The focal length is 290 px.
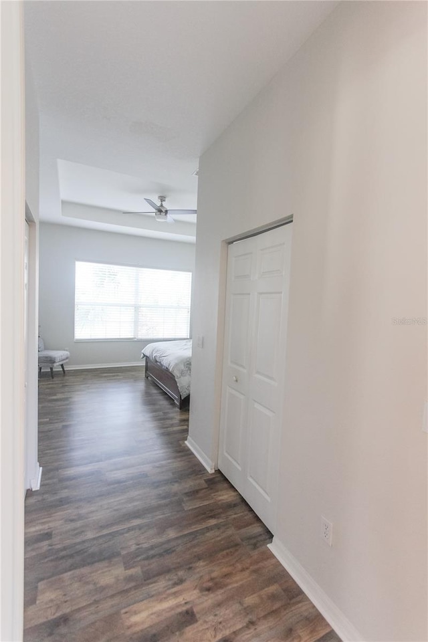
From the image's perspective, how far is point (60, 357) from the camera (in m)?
5.34

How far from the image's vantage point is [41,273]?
571cm

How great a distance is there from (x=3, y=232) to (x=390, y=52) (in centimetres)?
157

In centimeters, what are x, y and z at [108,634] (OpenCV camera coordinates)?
(-48, 143, 130)

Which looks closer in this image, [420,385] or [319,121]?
[420,385]

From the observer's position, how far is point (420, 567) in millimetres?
1040

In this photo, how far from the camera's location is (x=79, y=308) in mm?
6125

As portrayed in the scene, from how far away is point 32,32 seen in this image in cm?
158

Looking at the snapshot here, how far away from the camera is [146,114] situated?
2.23 meters

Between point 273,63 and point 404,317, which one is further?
point 273,63

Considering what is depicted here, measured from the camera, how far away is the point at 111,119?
2.32m

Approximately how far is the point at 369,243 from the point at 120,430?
10.5 feet

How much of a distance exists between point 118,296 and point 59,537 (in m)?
5.15

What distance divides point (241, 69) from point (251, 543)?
118 inches

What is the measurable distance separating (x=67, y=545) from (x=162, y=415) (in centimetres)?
208

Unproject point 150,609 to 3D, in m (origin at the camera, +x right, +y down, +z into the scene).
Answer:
(-0.31, 1.43, 1.42)

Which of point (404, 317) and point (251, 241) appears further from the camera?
point (251, 241)

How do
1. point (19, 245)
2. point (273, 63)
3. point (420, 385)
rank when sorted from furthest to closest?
point (273, 63) → point (420, 385) → point (19, 245)

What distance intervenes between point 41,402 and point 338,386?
423 cm

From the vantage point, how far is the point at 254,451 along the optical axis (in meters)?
2.12

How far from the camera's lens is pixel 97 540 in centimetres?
182

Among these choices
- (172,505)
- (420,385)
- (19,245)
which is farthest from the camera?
(172,505)

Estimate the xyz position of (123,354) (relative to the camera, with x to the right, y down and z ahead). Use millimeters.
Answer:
(-2073, 773, 6551)
